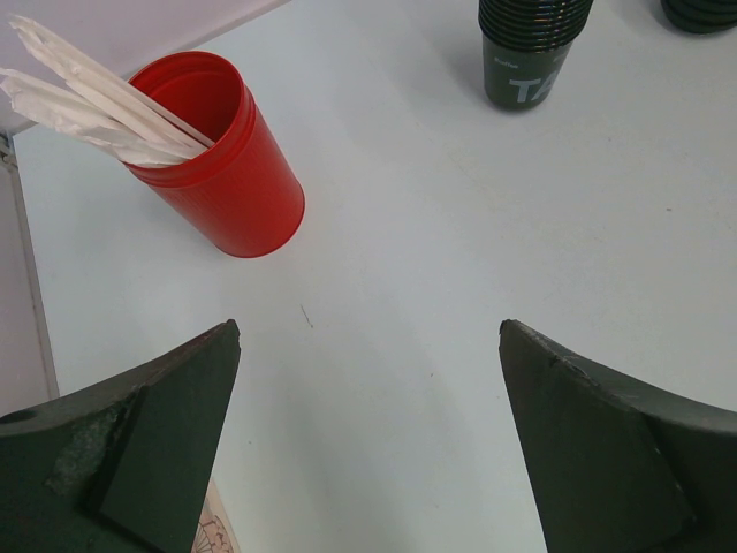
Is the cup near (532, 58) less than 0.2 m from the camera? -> No
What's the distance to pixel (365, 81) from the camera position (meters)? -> I'd estimate 0.501 m.
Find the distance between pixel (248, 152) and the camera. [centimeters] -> About 33.2 cm from the camera.
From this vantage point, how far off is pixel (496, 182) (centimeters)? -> Its depth is about 43.5 cm.
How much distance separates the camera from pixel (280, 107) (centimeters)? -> 50.6 cm.
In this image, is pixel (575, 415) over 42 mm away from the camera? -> Yes
